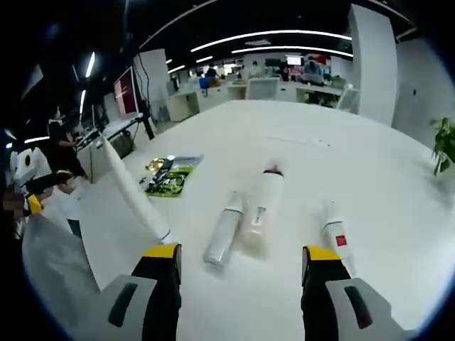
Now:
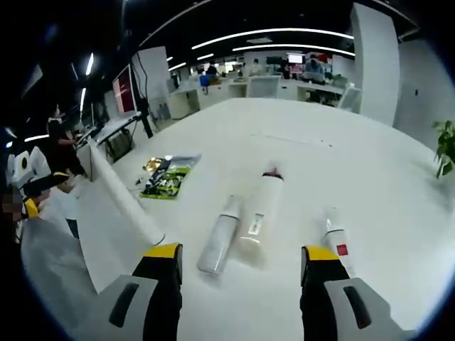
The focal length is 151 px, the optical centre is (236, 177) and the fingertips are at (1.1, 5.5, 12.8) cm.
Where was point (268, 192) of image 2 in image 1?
[269, 188]
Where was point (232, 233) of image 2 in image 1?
[235, 226]
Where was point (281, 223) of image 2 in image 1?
[282, 218]
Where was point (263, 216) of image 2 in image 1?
[265, 209]
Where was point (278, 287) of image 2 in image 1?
[280, 279]
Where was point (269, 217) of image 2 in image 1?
[270, 211]
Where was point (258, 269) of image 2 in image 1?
[261, 261]
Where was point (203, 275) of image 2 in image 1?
[208, 266]
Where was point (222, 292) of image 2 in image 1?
[226, 283]
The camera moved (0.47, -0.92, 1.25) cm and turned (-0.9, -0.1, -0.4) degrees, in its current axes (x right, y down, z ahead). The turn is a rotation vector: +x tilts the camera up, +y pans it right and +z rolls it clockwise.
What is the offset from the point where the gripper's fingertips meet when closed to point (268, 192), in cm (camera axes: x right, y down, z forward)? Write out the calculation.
Same point in image 1: (269, 188)
Lens distortion: small
Corrected for the turn = (269, 188) rotated by (0.9, 0.1, 0.4) degrees = (269, 186)
Parallax in y = 186 - 192 = -6 px, too small to triangulate
Depth ≈ 21.4 cm
Right of the camera = (x - centre x) × depth / focal length = (268 - 236) × 21.4 / 151 = 4.5 cm
Down from the camera = (y - centre y) × depth / focal length = (192 - 177) × 21.4 / 151 = 2.1 cm
From the fingertips = (right, down, depth) - fingertips = (4.5, 2.1, 21.4) - (1.1, 5.5, 12.8) = (3.4, -3.4, 8.6) cm
Would the fingertips close on that exact spot? no
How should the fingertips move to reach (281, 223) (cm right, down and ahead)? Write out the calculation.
Same point in image 1: (282, 218)
Lens distortion: small
Corrected for the turn = (282, 218) rotated by (0.9, 0.1, 0.4) degrees = (282, 216)
Parallax in y = 216 - 223 = -7 px, too small to triangulate
Depth ≈ 21.6 cm
Right of the camera ≈ 6.9 cm
Down from the camera ≈ 7.0 cm
From the fingertips = (right, down, depth) - fingertips = (6.9, 7.0, 21.6) - (1.1, 5.5, 12.8) = (5.8, 1.5, 8.8) cm
Would the fingertips close on that exact spot? no
